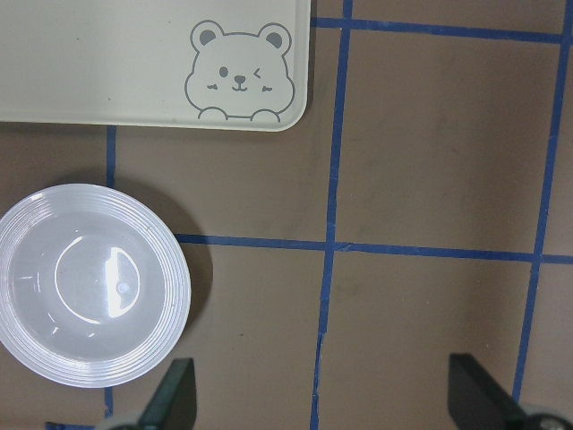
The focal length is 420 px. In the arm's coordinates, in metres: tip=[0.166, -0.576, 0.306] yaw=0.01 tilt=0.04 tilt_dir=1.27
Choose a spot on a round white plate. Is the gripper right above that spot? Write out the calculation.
Round white plate: at (96, 284)
Going straight down, the gripper lands at: (296, 247)
Gap right in the image ≈ -0.226 m
Gap up in the image ≈ -0.037 m
Image right, in the arm's axes = (cos(yaw), sin(yaw)) = (cos(0.01), sin(0.01)) = (1.000, 0.010)
Image up, in the arm's axes = (-sin(yaw), cos(yaw)) = (-0.010, 1.000)
Move = gap right * image right + gap up * image up = -0.226 * (1.000, 0.010) + (-0.037) * (-0.010, 1.000) = (-0.226, -0.039) m
New position = tip + move = (0.166, -0.576) + (-0.226, -0.039) = (-0.060, -0.615) m
Length of the move = sqrt((-0.226)^2 + (-0.039)^2) = 0.229 m
Lined up (within 0.02 m)? 0.229 >= 0.02, so no
